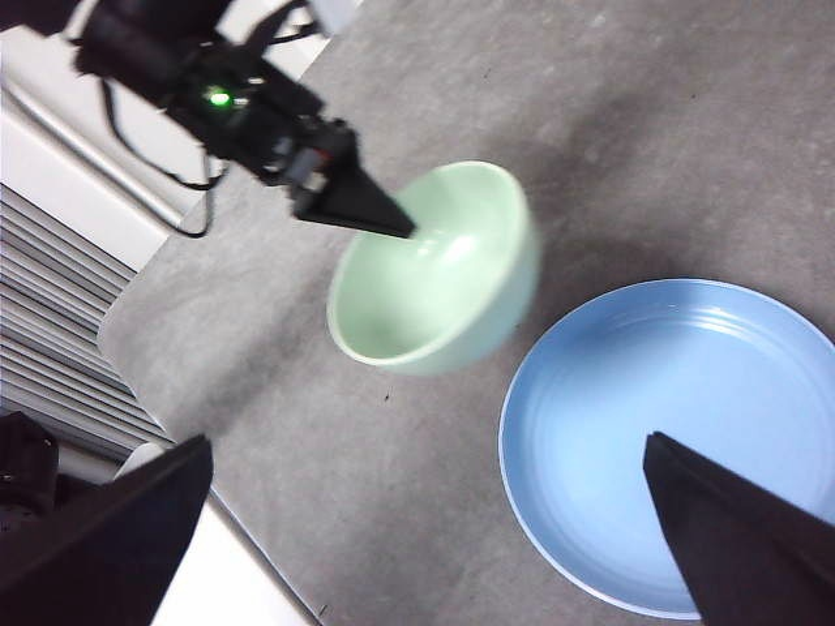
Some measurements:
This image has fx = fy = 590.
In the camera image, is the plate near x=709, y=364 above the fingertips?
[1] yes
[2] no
1
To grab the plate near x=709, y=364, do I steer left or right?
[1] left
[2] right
2
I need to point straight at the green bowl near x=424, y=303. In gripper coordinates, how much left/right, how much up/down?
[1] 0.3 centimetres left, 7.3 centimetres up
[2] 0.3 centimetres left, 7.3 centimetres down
2
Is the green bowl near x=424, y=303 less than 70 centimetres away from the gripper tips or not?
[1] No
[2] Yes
2
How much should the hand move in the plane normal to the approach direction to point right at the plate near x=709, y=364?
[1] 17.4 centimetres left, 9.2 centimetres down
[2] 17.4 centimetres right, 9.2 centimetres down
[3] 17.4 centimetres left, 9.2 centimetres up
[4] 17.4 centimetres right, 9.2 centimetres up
2
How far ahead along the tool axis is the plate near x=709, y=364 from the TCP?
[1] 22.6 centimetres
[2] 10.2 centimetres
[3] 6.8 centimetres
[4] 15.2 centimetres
1
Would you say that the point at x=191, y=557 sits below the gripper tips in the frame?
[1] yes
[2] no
1
